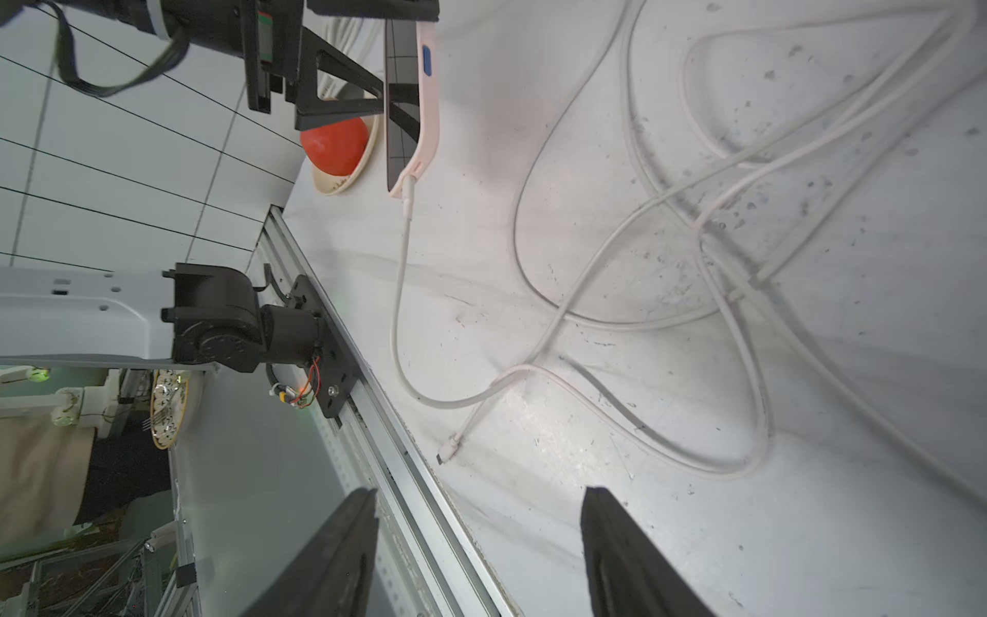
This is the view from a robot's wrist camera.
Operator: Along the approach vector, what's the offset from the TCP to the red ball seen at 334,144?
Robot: approximately 15.0in
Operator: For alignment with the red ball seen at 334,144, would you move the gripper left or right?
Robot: left
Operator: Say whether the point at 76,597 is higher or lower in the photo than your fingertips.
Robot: lower
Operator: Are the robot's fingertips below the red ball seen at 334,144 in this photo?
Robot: yes
